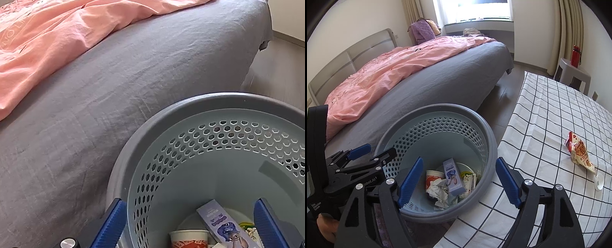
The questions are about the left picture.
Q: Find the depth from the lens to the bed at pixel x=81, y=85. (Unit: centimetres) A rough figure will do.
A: Around 25 centimetres.
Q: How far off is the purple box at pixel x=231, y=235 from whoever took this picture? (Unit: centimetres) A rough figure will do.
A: Around 29 centimetres.
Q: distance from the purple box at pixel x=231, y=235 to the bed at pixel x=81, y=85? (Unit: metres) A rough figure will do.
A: Around 0.32 metres.
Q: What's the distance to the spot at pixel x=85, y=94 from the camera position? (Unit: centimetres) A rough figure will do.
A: Around 24 centimetres.
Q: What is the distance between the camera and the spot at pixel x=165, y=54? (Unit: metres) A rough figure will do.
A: Around 0.30 metres.
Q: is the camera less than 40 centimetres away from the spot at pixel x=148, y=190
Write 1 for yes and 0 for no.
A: 1
